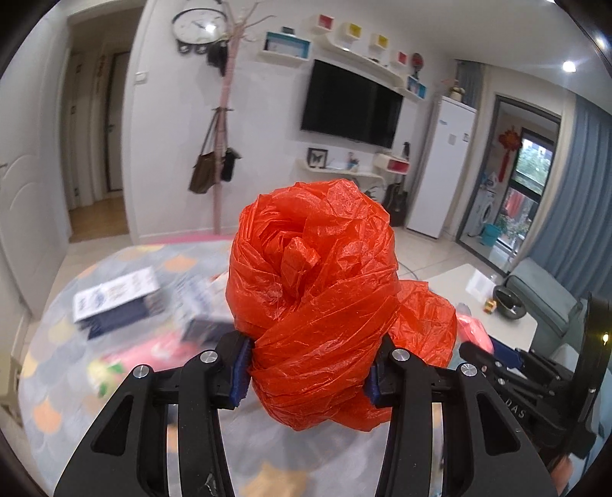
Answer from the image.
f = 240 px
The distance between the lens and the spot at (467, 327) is 165 mm.
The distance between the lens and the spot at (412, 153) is 2345 mm.
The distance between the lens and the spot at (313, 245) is 85 mm.
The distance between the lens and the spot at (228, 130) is 1429 mm.
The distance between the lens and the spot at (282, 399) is 77 mm.
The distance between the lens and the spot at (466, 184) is 2300 mm.
